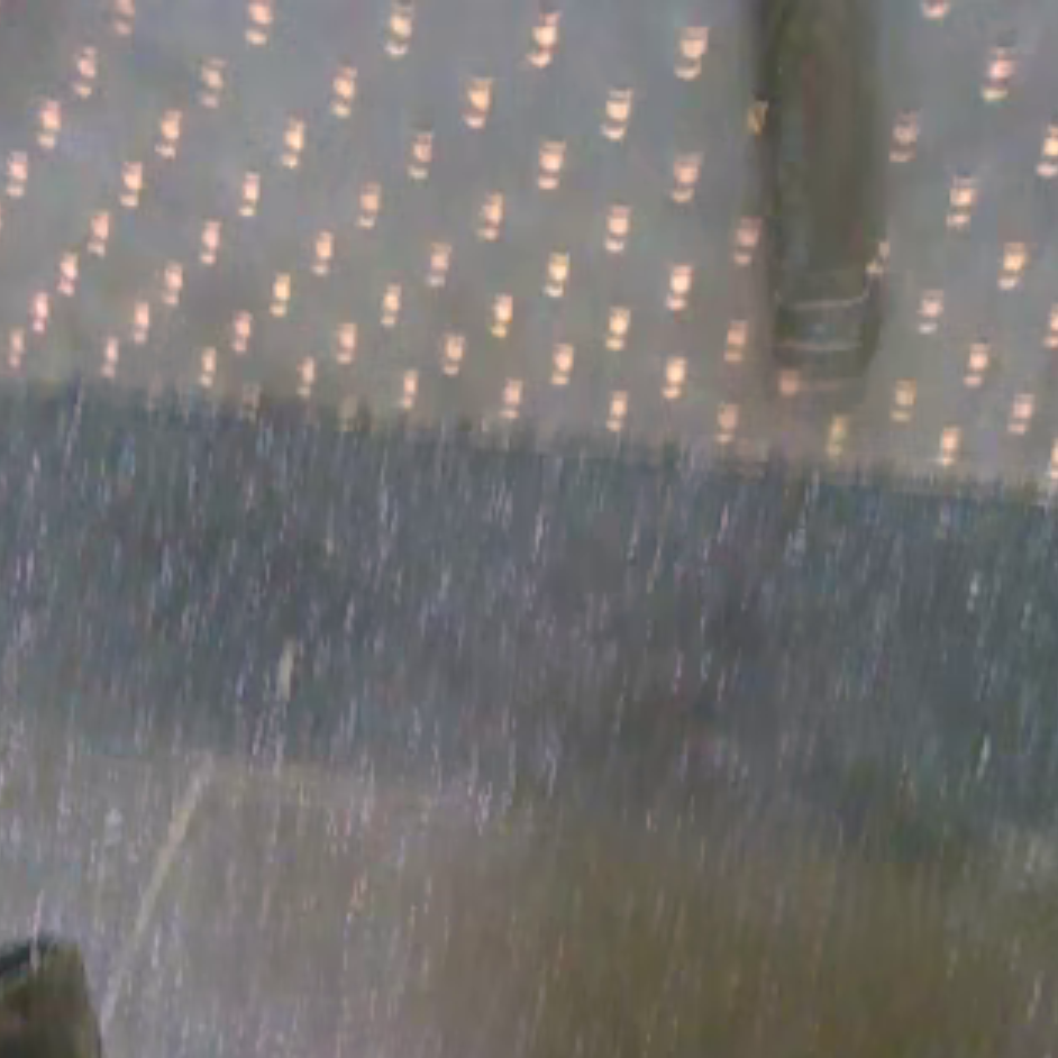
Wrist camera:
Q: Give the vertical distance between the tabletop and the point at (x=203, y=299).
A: about 31 millimetres
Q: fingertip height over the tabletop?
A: about 122 millimetres
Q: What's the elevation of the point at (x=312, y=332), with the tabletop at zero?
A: about 24 millimetres
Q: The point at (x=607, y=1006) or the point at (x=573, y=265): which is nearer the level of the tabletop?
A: the point at (x=607, y=1006)
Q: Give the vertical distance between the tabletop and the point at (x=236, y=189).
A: about 58 millimetres
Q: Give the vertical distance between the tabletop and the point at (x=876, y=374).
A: about 30 millimetres
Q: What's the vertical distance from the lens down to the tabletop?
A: about 225 millimetres
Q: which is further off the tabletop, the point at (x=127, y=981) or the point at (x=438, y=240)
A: the point at (x=438, y=240)
